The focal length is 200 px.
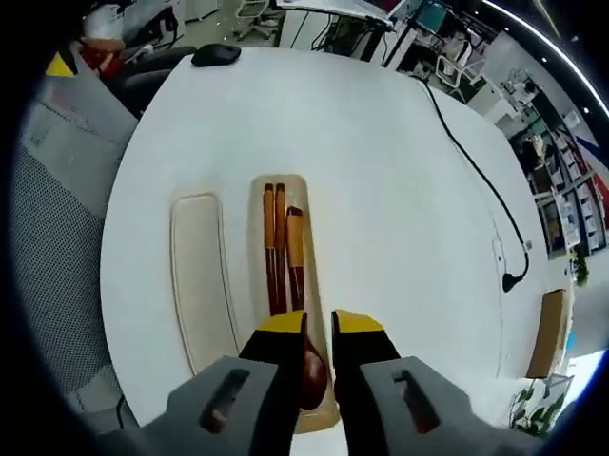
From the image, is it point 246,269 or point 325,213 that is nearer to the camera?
point 246,269

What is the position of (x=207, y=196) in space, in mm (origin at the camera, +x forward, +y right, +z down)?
(176, -103, -27)

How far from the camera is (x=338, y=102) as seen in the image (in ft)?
0.87

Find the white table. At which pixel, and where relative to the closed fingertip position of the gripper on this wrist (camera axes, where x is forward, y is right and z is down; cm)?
(381, 171), offset (10.5, 7.1, -12.0)

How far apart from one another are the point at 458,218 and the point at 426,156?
110 millimetres

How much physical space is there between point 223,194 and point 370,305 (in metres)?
0.18

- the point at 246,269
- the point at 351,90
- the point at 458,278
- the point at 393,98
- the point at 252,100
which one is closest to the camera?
the point at 246,269

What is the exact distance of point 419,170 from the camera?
25.3cm

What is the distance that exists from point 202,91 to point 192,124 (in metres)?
0.08

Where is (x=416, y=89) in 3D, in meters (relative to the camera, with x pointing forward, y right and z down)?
(0.364, 0.250, -0.327)

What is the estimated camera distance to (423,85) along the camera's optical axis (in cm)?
39.2

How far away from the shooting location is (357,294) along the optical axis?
0.581 ft

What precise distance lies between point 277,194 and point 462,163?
355mm

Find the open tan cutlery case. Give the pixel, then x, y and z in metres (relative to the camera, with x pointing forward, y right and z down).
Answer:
[297,251], at (0.170, -0.014, 0.024)

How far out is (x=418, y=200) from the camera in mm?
233

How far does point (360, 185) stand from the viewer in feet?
0.71

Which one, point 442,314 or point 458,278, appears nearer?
point 442,314

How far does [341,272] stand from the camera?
18.1 cm

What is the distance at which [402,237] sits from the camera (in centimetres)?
20.9
